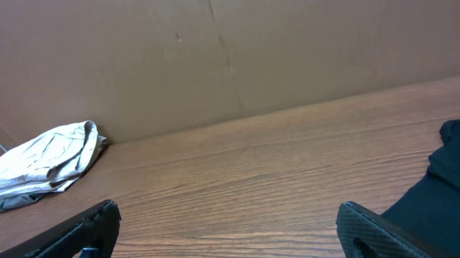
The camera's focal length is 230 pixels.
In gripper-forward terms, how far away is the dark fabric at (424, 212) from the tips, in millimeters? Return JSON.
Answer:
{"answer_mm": 128}
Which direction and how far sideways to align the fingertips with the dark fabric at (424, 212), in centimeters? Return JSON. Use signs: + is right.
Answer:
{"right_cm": 22.1}
